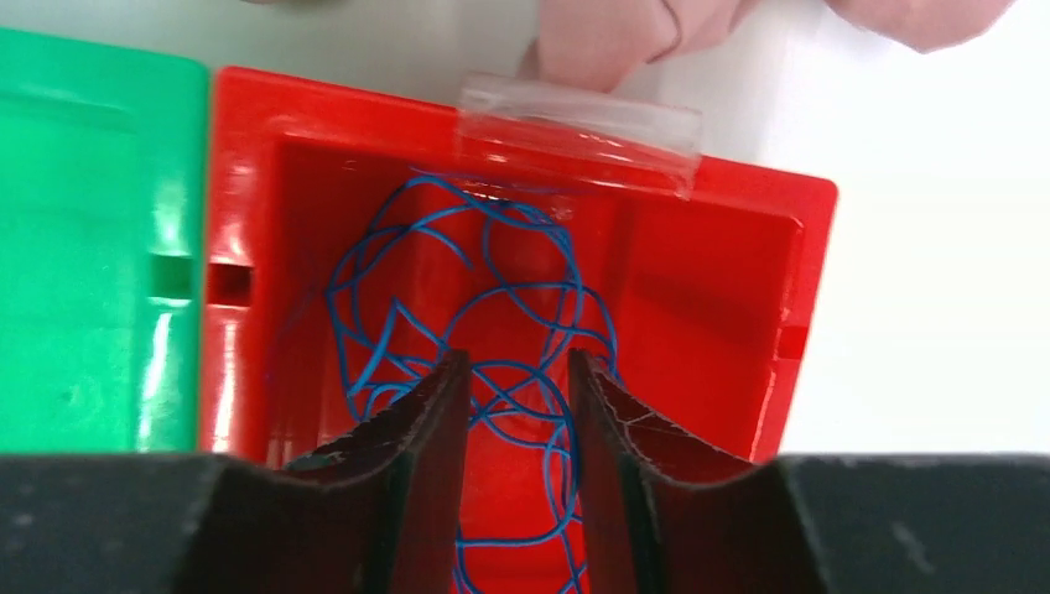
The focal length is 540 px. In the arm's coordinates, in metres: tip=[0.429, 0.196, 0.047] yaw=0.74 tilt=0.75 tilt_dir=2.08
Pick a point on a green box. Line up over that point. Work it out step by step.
Green box: at (103, 105)
Spot straight below the gripper: (497, 334)
Offset right in the picture ≈ -0.075 m
Offset up in the picture ≈ 0.057 m
Picture right, in the arm's axes = (cos(yaw), sin(yaw)) = (cos(0.74), sin(0.74)) = (0.738, 0.674)
Picture up, in the arm's axes = (-sin(yaw), cos(yaw)) = (-0.674, 0.738)
Move = offset right × picture right + offset up × picture up = -0.075 × (0.738, 0.674) + 0.057 × (-0.674, 0.738) = (-0.094, -0.008) m
Goal = tip + move = (0.429, 0.196) + (-0.094, -0.008) = (0.335, 0.188) m
Length of the move = √((-0.094)² + (-0.008)²) = 0.094 m
Already lined up (within 0.02 m)? 0.094 ≥ 0.02, so no
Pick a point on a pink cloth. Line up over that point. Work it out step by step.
Pink cloth: at (603, 36)
Spot straight below the gripper: (497, 334)
Offset right in the picture ≈ 0.010 m
Offset up in the picture ≈ 0.075 m
Picture right, in the arm's axes = (cos(yaw), sin(yaw)) = (cos(0.74), sin(0.74)) = (0.738, 0.674)
Picture up, in the arm's axes = (-sin(yaw), cos(yaw)) = (-0.674, 0.738)
Move = offset right × picture right + offset up × picture up = 0.010 × (0.738, 0.674) + 0.075 × (-0.674, 0.738) = (-0.043, 0.062) m
Goal = tip + move = (0.429, 0.196) + (-0.043, 0.062) = (0.386, 0.258) m
Length of the move = √((-0.043)² + 0.062²) = 0.075 m
Already lined up (within 0.02 m)? 0.075 ≥ 0.02, so no
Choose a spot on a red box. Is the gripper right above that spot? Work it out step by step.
Red box: at (701, 265)
Spot straight below the gripper: (497, 334)
Offset right in the picture ≈ 0.044 m
Offset up in the picture ≈ 0.027 m
Picture right, in the arm's axes = (cos(yaw), sin(yaw)) = (cos(0.74), sin(0.74)) = (0.738, 0.674)
Picture up, in the arm's axes = (-sin(yaw), cos(yaw)) = (-0.674, 0.738)
Move = offset right × picture right + offset up × picture up = 0.044 × (0.738, 0.674) + 0.027 × (-0.674, 0.738) = (0.014, 0.050) m
Goal = tip + move = (0.429, 0.196) + (0.014, 0.050) = (0.443, 0.246) m
Length of the move = √(0.014² + 0.050²) = 0.052 m
Lined up (within 0.02 m)? 0.052 ≥ 0.02, so no
